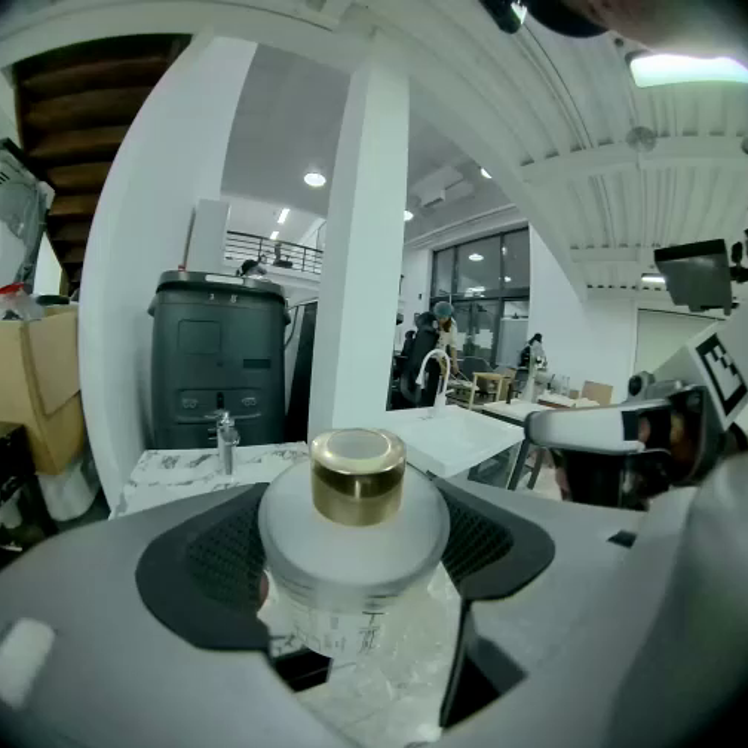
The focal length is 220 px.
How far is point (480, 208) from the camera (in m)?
4.420
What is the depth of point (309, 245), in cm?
568.3
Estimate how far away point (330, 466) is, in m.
0.062
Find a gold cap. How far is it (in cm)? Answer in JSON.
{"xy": [356, 480], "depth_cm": 6.0}
